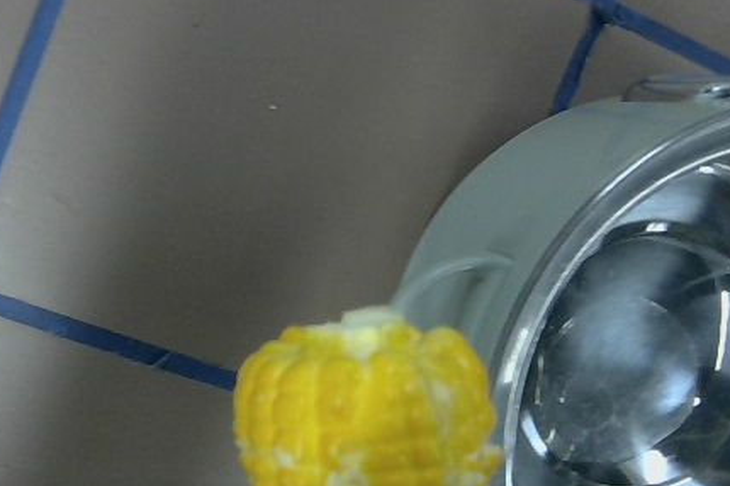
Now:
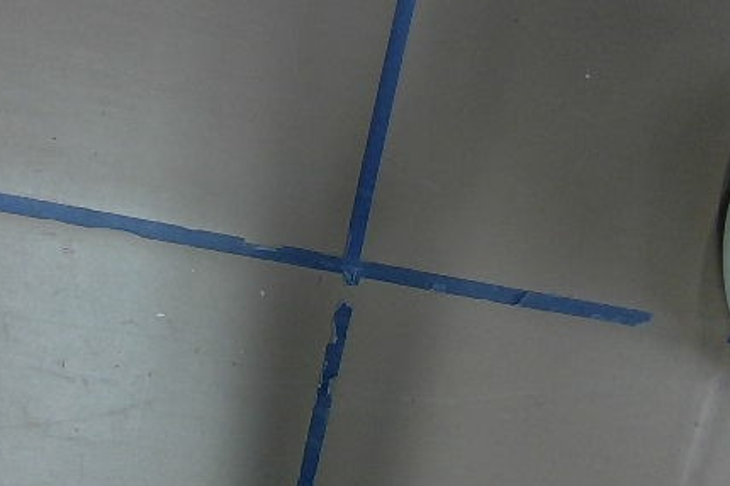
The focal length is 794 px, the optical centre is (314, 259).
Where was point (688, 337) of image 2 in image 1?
hidden
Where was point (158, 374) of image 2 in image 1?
out of view
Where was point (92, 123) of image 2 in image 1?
out of view
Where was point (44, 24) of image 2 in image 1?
out of view
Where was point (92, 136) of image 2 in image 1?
out of view
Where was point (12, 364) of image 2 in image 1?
out of view
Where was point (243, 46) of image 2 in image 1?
out of view
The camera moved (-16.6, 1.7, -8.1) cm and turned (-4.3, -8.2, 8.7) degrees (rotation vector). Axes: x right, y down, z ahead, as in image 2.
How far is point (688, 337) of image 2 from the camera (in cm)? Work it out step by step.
Match in image 1: hidden, so can't triangulate
Estimated depth ≈ 48.3 cm
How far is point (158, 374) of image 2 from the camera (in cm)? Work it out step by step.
Match in image 1: out of view, so can't triangulate
Estimated depth ≈ 46.2 cm
